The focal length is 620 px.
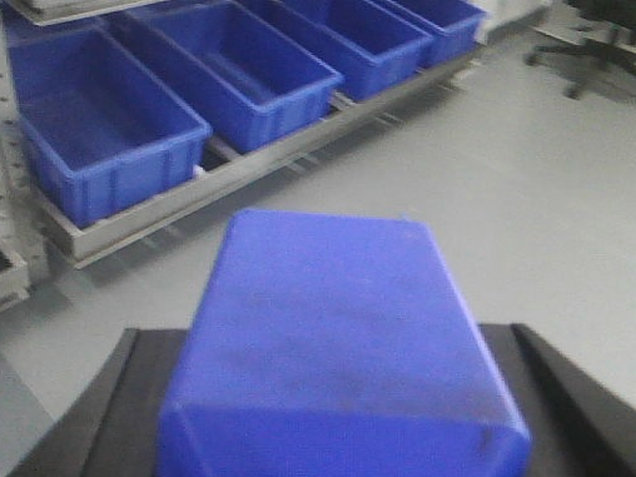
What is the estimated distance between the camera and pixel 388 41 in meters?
2.099

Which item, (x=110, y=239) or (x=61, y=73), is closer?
(x=110, y=239)

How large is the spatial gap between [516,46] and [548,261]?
71.98 inches

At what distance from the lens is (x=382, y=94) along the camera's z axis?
200.1 centimetres

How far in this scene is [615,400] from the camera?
8.8cm

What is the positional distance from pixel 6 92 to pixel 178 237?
63.3 cm

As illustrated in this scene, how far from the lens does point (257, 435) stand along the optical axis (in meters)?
0.073

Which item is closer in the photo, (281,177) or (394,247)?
(394,247)

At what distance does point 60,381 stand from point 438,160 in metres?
1.394

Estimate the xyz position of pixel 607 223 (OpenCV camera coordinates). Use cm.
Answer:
(90.8, -4.8, 193.9)

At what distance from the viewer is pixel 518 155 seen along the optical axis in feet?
7.312

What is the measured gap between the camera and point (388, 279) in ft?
0.339

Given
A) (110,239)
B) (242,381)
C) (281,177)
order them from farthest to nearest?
(281,177) > (110,239) > (242,381)

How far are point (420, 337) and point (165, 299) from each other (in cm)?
143.7

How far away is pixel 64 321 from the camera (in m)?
1.382

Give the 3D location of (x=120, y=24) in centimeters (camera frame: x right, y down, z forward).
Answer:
(-52.6, -57.3, 163.3)

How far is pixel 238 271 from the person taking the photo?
10.3 centimetres

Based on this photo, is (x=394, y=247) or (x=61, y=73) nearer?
(x=394, y=247)

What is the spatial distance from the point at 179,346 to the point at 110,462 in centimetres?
2.4

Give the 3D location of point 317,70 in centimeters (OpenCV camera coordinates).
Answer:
(-0.1, -47.2, 171.0)

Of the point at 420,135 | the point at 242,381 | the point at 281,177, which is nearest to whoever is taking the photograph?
the point at 242,381

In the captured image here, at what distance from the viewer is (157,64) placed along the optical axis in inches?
63.67

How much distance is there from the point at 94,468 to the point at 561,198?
212.6 centimetres
